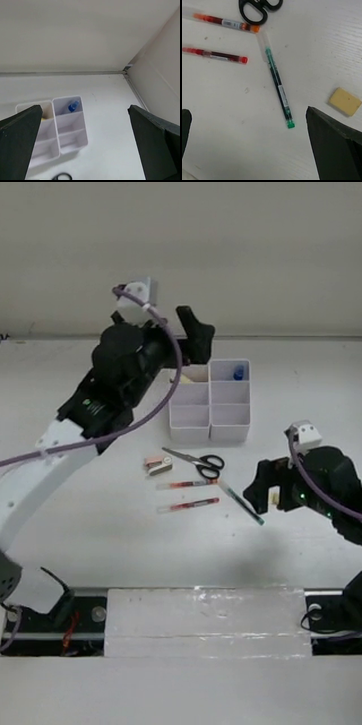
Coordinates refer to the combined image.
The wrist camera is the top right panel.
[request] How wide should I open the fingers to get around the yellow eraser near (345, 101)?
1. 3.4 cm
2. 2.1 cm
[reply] 1.
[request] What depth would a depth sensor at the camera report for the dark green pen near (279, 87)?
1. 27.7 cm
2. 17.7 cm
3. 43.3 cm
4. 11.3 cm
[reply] 1.
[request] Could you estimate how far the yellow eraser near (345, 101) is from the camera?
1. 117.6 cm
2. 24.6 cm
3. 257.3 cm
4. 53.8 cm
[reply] 2.
